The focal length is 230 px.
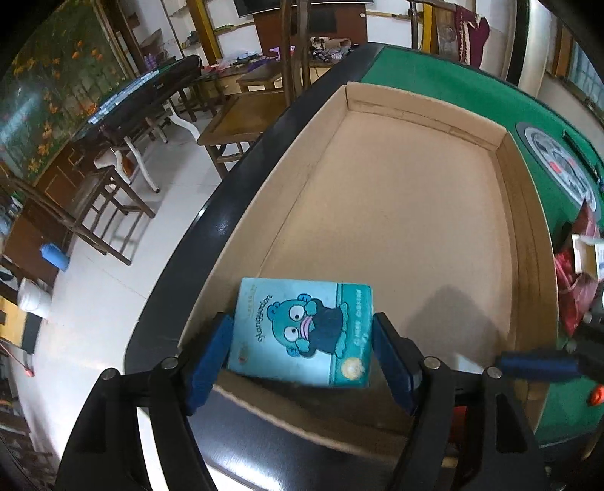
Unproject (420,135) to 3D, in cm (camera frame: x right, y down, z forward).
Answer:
(13.1, -13.0, 20.5)

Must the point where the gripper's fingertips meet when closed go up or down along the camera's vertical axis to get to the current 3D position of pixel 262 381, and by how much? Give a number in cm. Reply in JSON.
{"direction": "down", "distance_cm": 3.7}

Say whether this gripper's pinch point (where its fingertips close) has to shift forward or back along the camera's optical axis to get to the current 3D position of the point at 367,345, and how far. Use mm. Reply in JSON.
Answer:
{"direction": "back", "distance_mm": 31}

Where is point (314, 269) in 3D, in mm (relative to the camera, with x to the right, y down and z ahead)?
(9, 10, 151)

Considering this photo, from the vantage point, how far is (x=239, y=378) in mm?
111

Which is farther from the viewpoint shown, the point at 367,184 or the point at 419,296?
the point at 367,184

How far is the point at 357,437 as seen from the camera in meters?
0.081

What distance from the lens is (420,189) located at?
0.170m

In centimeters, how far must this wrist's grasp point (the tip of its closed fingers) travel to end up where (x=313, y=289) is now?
2.4

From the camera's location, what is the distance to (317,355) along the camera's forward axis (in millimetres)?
101

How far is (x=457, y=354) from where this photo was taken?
0.110m

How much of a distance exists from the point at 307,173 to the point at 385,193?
67 mm

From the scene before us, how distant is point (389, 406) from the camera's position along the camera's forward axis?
10.3 cm

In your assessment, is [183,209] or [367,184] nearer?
[367,184]

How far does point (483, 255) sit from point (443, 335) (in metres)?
0.072

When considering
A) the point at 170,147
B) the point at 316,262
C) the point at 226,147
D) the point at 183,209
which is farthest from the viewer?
the point at 170,147

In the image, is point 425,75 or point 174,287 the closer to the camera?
point 174,287

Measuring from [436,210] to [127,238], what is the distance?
1.682m

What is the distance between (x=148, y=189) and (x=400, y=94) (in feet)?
6.164

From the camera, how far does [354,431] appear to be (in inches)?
3.51

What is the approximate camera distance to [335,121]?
8.54 inches

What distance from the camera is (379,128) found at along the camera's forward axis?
0.217m

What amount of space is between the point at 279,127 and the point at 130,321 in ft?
4.266

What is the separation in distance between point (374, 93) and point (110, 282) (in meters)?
1.672

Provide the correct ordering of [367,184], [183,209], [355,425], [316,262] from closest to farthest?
[355,425] → [316,262] → [367,184] → [183,209]

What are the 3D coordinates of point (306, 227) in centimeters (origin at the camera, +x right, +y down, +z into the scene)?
(0.4, -2.0, 16.8)

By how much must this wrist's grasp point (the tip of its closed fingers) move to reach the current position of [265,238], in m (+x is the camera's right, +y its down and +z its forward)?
(-0.024, -0.046, 0.027)
